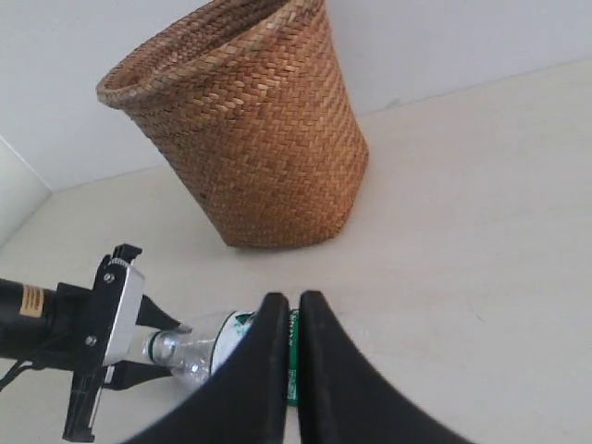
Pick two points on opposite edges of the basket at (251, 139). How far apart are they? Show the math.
Physical size ≈ 21.5 cm
Opposite edges: (185, 186), (335, 53)
Size in pixels = sqrt((335 - 185)^2 + (186 - 53)^2) = 200 px
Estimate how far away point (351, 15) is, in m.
0.593
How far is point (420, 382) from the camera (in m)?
0.347
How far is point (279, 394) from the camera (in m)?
0.074
